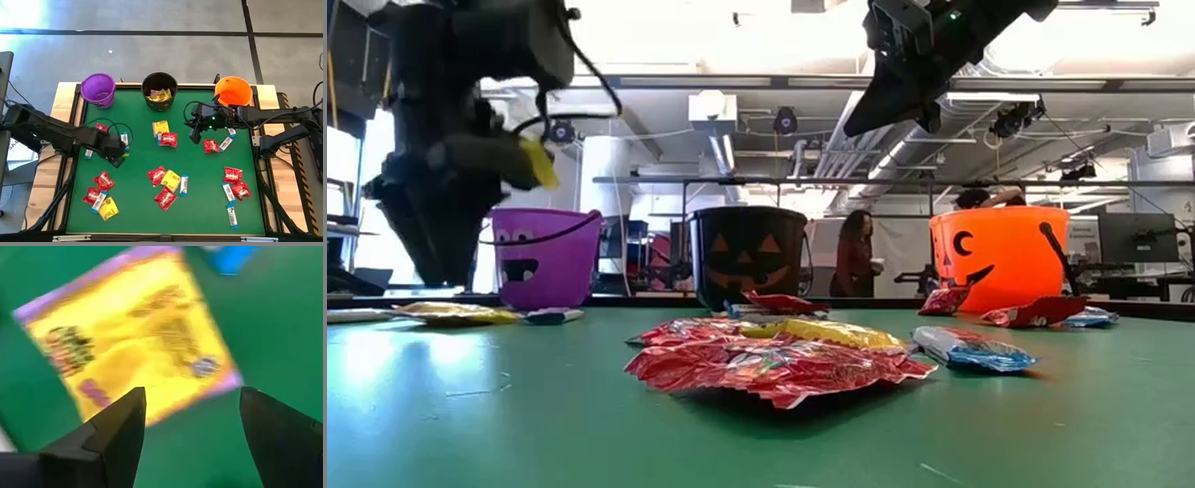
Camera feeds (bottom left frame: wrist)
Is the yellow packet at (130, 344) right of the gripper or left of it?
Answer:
I'd say left.
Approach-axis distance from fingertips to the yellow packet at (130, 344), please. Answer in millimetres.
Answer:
22 millimeters forward.
